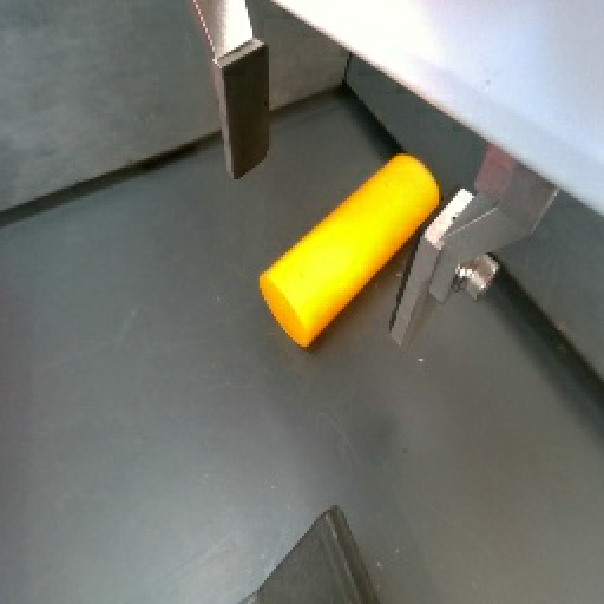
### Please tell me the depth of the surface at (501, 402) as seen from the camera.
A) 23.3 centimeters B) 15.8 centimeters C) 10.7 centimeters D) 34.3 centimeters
B) 15.8 centimeters

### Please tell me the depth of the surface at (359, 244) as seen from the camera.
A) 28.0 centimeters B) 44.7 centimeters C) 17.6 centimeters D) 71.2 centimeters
C) 17.6 centimeters

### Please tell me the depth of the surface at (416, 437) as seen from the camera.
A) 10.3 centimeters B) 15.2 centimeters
B) 15.2 centimeters

